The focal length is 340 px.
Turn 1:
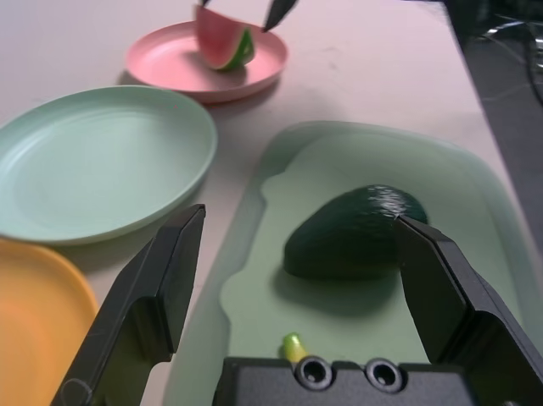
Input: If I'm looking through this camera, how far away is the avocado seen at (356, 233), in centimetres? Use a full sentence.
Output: Seen from the camera, the avocado seen at (356, 233) lies at a depth of 19.8 cm.
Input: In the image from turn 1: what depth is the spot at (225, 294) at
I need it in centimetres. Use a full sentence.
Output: Looking through the camera, the spot at (225, 294) is about 22.6 cm away.
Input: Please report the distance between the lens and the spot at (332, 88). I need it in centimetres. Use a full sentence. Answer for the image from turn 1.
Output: In camera coordinates, the spot at (332, 88) has a depth of 41.0 cm.
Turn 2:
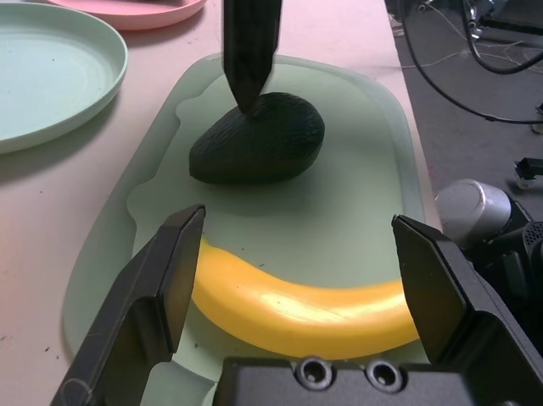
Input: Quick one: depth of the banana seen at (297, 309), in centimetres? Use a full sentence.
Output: The banana seen at (297, 309) is at a depth of 17.1 cm.
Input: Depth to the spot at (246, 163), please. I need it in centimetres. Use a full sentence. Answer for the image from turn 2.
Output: As far as I can tell, the spot at (246, 163) is 21.5 cm from the camera.
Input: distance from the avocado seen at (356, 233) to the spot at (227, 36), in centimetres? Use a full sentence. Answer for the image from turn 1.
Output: The vector from the avocado seen at (356, 233) to the spot at (227, 36) has a length of 30.2 cm.
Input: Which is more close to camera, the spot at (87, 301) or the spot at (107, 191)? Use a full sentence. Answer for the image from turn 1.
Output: Out of the spot at (87, 301) and the spot at (107, 191), closest to the camera is the spot at (87, 301).
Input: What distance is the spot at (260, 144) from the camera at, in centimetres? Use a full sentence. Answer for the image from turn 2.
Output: The spot at (260, 144) appears at a camera distance of 21.1 cm.
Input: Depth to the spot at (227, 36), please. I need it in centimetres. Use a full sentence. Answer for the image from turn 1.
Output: The z-distance from the camera to the spot at (227, 36) is 38.8 cm.
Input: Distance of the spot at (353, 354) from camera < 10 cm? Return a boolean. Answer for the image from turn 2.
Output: False
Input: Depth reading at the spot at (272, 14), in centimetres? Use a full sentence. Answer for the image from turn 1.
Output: The spot at (272, 14) has a depth from the camera of 35.1 cm.
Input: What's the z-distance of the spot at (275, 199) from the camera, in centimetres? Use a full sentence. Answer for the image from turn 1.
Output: In camera coordinates, the spot at (275, 199) has a depth of 28.5 cm.
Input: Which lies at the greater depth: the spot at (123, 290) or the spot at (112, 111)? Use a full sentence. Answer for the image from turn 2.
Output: Of the two, the spot at (123, 290) and the spot at (112, 111), the farther is the spot at (112, 111).
